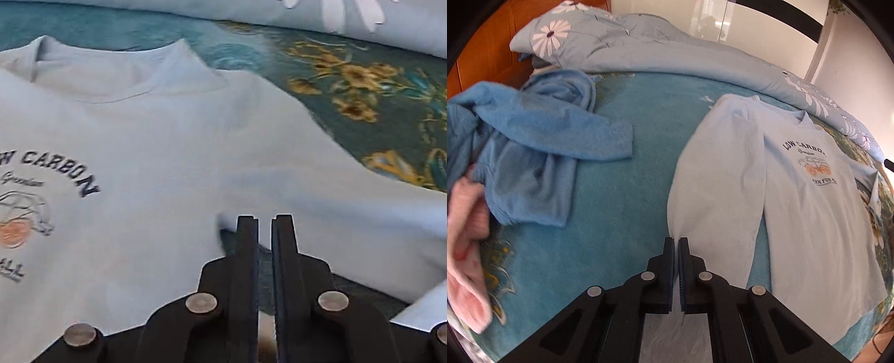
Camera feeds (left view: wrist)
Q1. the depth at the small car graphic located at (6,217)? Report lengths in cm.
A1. Estimated at 25.2 cm.

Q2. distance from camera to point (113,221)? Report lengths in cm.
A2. It's roughly 25.4 cm from the lens.

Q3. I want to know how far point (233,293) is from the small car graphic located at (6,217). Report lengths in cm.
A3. About 23.2 cm.

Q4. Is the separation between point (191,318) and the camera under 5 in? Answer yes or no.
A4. yes

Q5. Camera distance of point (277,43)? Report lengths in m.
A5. The camera is 0.411 m from point (277,43).

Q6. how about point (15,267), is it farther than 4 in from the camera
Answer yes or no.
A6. yes

